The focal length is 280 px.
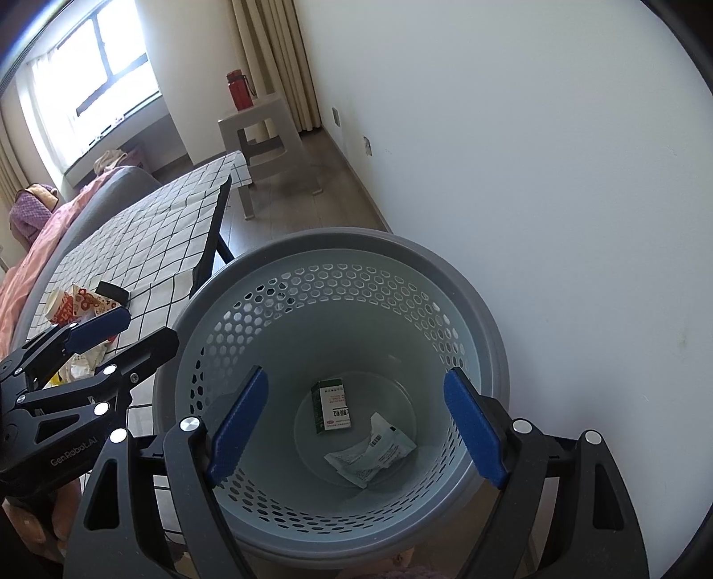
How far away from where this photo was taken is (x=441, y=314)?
0.219 meters

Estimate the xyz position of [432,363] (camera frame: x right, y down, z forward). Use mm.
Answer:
(76, 65, 263)

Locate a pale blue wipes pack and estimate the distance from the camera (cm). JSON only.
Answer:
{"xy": [370, 454], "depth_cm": 31.7}

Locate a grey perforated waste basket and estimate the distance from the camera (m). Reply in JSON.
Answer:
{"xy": [495, 339], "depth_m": 0.159}

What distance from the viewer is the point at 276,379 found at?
1.127 ft

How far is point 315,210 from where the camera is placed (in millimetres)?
1057

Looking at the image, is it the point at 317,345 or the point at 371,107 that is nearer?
the point at 317,345

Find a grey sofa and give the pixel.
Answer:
(93, 205)

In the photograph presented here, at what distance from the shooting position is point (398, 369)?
35.0cm

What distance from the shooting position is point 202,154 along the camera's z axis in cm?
165.5

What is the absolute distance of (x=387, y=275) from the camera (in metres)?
0.250

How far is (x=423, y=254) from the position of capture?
20.8 centimetres

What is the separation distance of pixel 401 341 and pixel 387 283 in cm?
7.9

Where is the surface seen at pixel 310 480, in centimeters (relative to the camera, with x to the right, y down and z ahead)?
(-6.4, 25.0, 31.3)

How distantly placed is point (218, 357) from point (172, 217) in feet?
0.995

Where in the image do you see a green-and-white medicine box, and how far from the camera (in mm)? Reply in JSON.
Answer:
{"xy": [332, 405], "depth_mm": 372}

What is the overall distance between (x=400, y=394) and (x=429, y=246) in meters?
0.325

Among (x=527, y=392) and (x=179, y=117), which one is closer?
(x=527, y=392)

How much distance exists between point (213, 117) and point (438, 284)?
2.115 meters

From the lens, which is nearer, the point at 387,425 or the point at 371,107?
the point at 387,425

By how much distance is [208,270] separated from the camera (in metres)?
0.297
